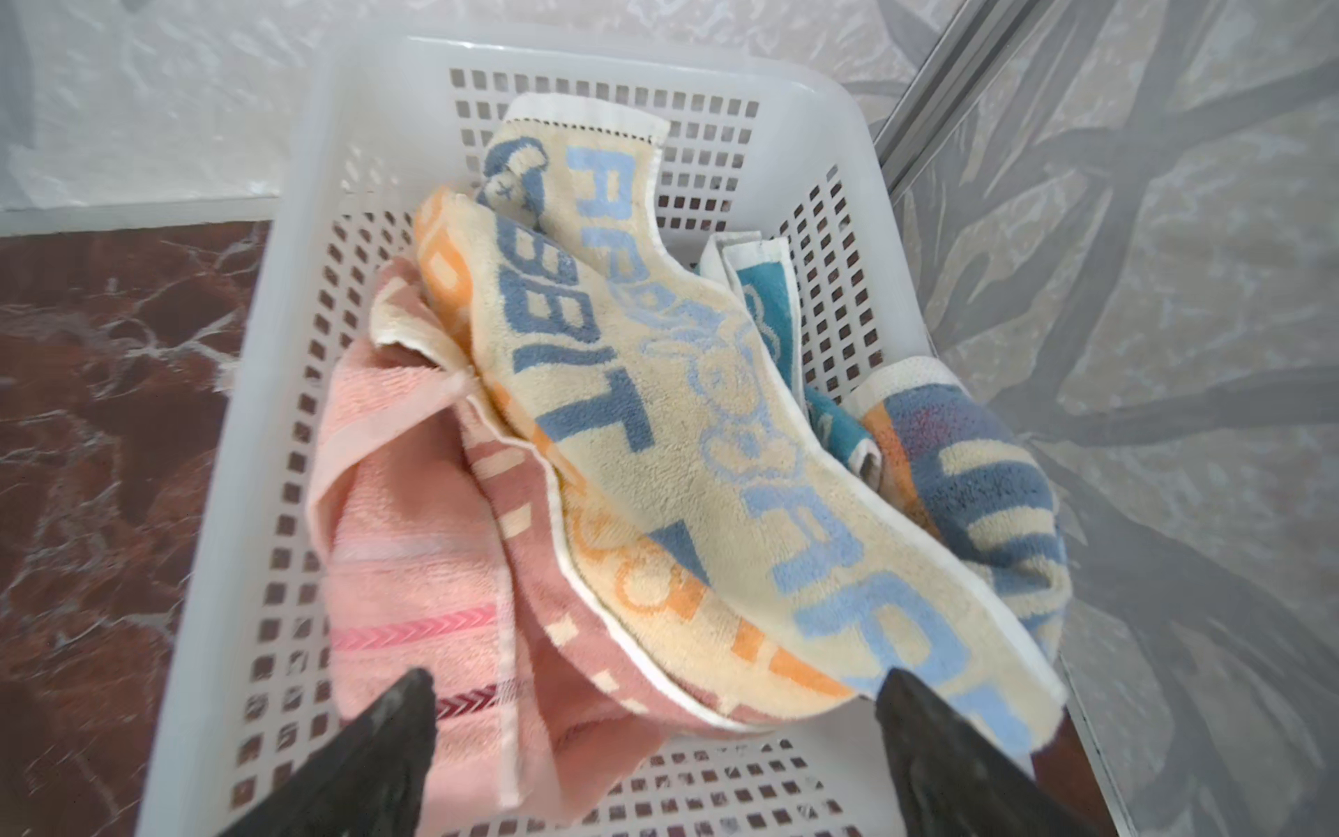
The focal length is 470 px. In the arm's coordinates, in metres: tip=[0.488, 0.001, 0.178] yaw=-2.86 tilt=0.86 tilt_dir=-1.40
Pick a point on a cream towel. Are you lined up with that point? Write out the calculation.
Cream towel: pixel (723, 448)
Going straight down, the gripper lands at: (616, 660)
Gap right in the image ≈ 0.037 m
Gap up in the image ≈ 0.070 m
Image right, in the arm's axes = (cos(yaw), sin(yaw)) = (cos(-2.86), sin(-2.86)) = (-0.961, -0.278)
Image up, in the arm's axes = (-sin(yaw), cos(yaw)) = (0.278, -0.961)
Move = gap right × image right + gap up × image up = 0.037 × (-0.961, -0.278) + 0.070 × (0.278, -0.961) = (-0.016, -0.078) m
Goal = tip + move = (0.488, 0.001) + (-0.016, -0.078) = (0.472, -0.077) m
Length of the move = √((-0.016)² + (-0.078)²) = 0.080 m
Lined up (within 0.02 m)? 0.080 ≥ 0.02, so no
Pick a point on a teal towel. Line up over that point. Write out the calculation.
Teal towel: pixel (768, 298)
Going straight down, the gripper lands at: (616, 660)
Gap right in the image ≈ 0.088 m
Gap up in the image ≈ 0.178 m
Image right, in the arm's axes = (cos(yaw), sin(yaw)) = (cos(-2.86), sin(-2.86)) = (-0.961, -0.278)
Image up, in the arm's axes = (-sin(yaw), cos(yaw)) = (0.278, -0.961)
Move = gap right × image right + gap up × image up = 0.088 × (-0.961, -0.278) + 0.178 × (0.278, -0.961) = (-0.035, -0.196) m
Goal = tip + move = (0.488, 0.001) + (-0.035, -0.196) = (0.453, -0.195) m
Length of the move = √((-0.035)² + (-0.196)²) = 0.199 m
Lined up before the move (within 0.02 m)? 0.199 ≥ 0.02, so no
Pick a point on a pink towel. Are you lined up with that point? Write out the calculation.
Pink towel: pixel (406, 552)
Going straight down, the gripper lands at: (616, 660)
Gap right in the image ≈ -0.080 m
Gap up in the image ≈ 0.036 m
Image right, in the arm's axes = (cos(yaw), sin(yaw)) = (cos(-2.86), sin(-2.86)) = (-0.961, -0.278)
Image up, in the arm's axes = (-sin(yaw), cos(yaw)) = (0.278, -0.961)
Move = gap right × image right + gap up × image up = -0.080 × (-0.961, -0.278) + 0.036 × (0.278, -0.961) = (0.087, -0.012) m
Goal = tip + move = (0.488, 0.001) + (0.087, -0.012) = (0.575, -0.011) m
Length of the move = √(0.087² + (-0.012)²) = 0.088 m
Lined up (within 0.02 m)? 0.088 ≥ 0.02, so no
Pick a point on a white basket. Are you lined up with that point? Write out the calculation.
White basket: pixel (277, 406)
Going straight down, the gripper lands at: (616, 660)
Gap right in the image ≈ -0.119 m
Gap up in the image ≈ 0.077 m
Image right, in the arm's axes = (cos(yaw), sin(yaw)) = (cos(-2.86), sin(-2.86)) = (-0.961, -0.278)
Image up, in the arm's axes = (-sin(yaw), cos(yaw)) = (0.278, -0.961)
Move = gap right × image right + gap up × image up = -0.119 × (-0.961, -0.278) + 0.077 × (0.278, -0.961) = (0.136, -0.041) m
Goal = tip + move = (0.488, 0.001) + (0.136, -0.041) = (0.624, -0.040) m
Length of the move = √(0.136² + (-0.041)²) = 0.142 m
Lined up (within 0.02 m)? 0.142 ≥ 0.02, so no
